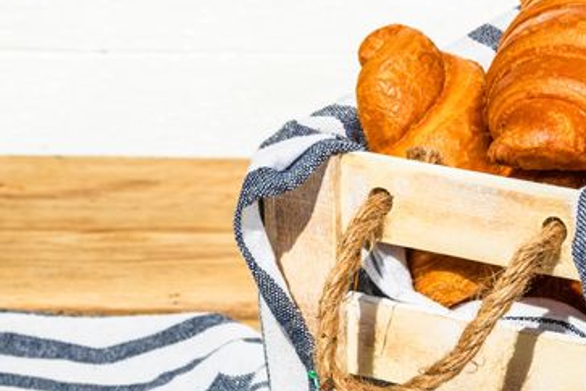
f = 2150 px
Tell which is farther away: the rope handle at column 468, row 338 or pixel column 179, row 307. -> pixel column 179, row 307
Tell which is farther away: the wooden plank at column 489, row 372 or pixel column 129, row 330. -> pixel column 129, row 330
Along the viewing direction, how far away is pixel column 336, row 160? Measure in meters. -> 0.886
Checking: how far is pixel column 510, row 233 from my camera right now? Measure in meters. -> 0.856
